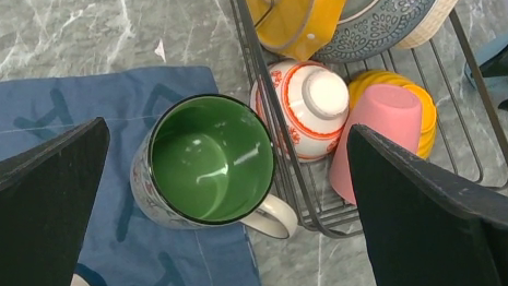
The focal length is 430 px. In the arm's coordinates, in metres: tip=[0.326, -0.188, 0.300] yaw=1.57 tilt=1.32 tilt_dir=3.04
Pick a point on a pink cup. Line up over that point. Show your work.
Pink cup: pixel (389, 109)
Going straight down, the gripper lands at: (118, 214)
Error right in the picture ≈ 0.203 m
Error up in the picture ≈ 0.087 m
Picture right, in the arm's axes = (cos(yaw), sin(yaw)) = (cos(1.57), sin(1.57)) = (0.001, 1.000)
Picture up, in the arm's axes = (-sin(yaw), cos(yaw)) = (-1.000, 0.001)
Move = error right · picture right + error up · picture up = 0.203 · (0.001, 1.000) + 0.087 · (-1.000, 0.001) = (-0.087, 0.203) m
Target = tip + move = (0.326, -0.188) + (-0.087, 0.203) = (0.239, 0.015) m
Distance to move = √((-0.087)² + 0.203²) = 0.221 m
Lined up before moving (within 0.02 m)? 0.221 ≥ 0.02, so no
